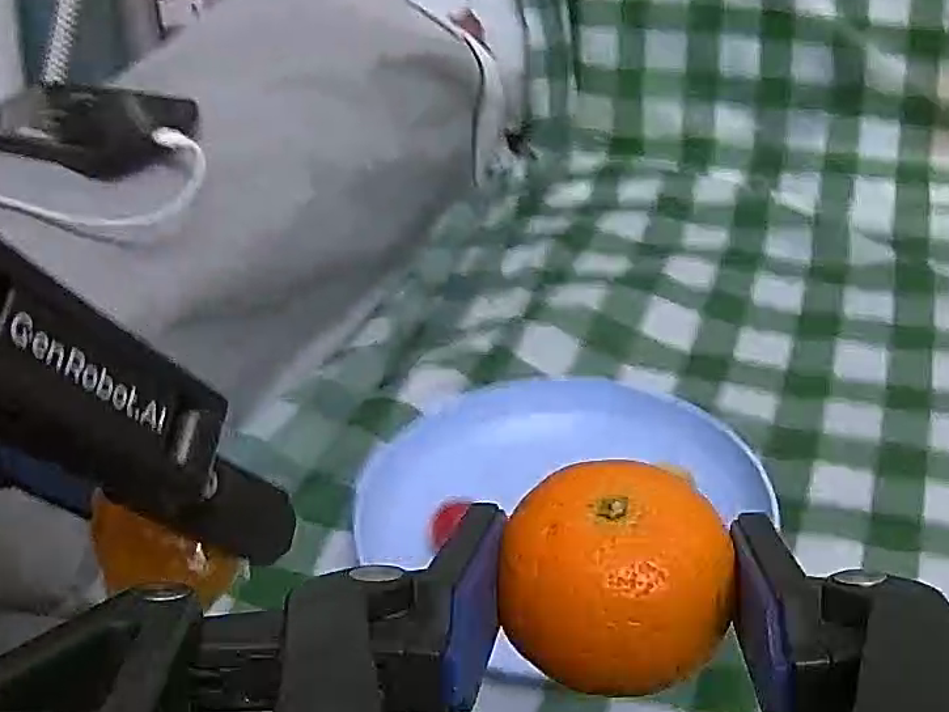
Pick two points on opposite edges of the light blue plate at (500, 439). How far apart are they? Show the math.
Real span ~ 19.5 cm
Opposite edges: (356, 487), (742, 441)
Span in the image = sqrt((742 - 356)**2 + (487 - 441)**2) = 389 px
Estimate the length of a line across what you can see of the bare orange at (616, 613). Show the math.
Real span ~ 3.2 cm
Opposite edges: (616, 461), (616, 695)
Span in the image = 695 - 461 = 234 px
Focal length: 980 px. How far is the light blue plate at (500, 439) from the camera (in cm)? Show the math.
Distance = focal length * real span / span in the image = 980 * 19.5 / 389 = 49.1 cm
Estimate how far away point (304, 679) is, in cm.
7.5
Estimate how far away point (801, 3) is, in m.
0.766
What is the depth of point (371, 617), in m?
0.095
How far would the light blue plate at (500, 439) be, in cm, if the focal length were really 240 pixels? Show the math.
Distance = focal length * real span / span in the image = 240 * 19.5 / 389 = 12.0 cm
